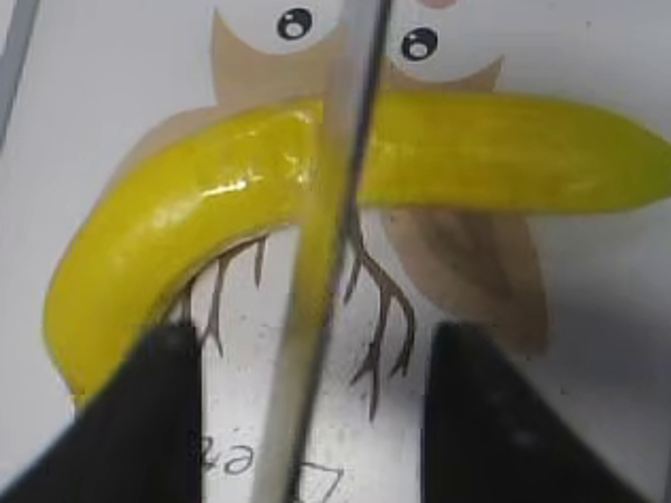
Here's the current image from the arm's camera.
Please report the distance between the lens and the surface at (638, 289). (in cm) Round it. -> 30 cm
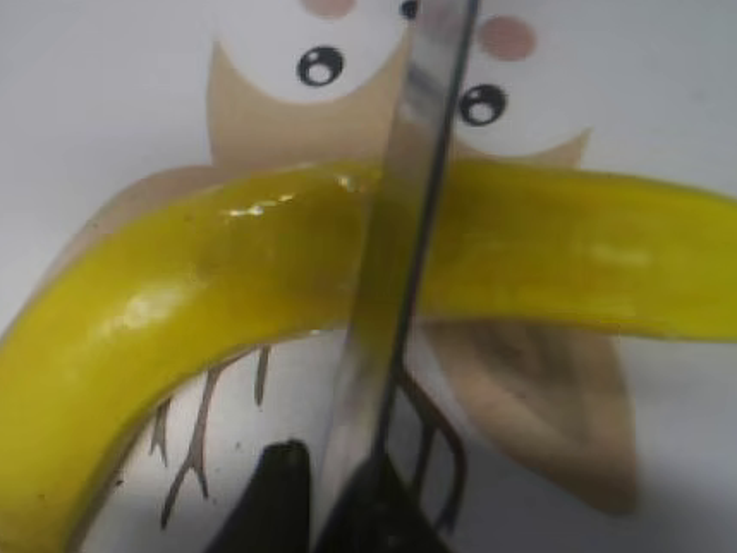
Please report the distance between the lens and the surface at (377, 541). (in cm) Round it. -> 9 cm
